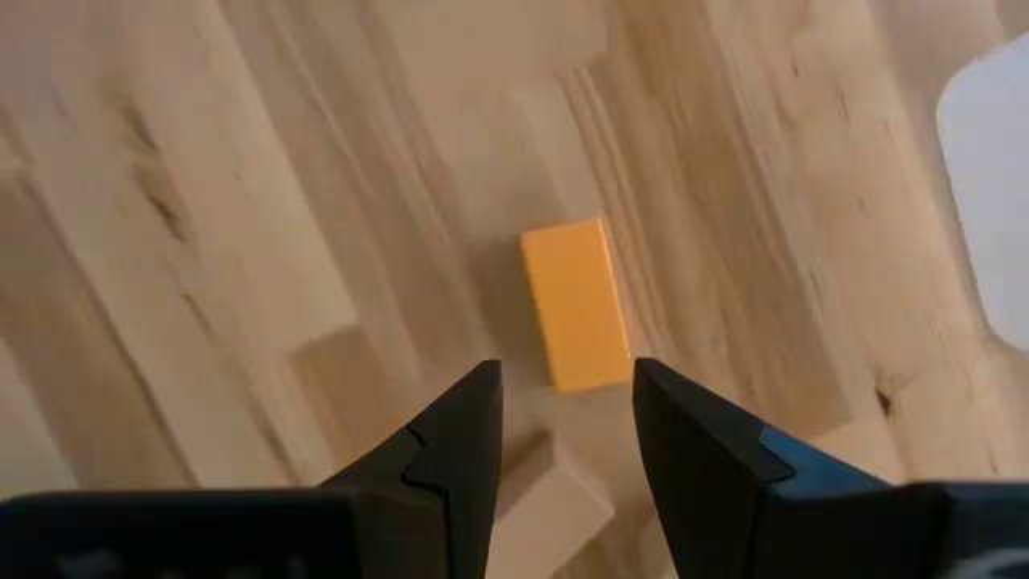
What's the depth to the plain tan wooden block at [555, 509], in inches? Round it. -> 7
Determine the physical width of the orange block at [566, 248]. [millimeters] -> 28
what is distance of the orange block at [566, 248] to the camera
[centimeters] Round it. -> 19
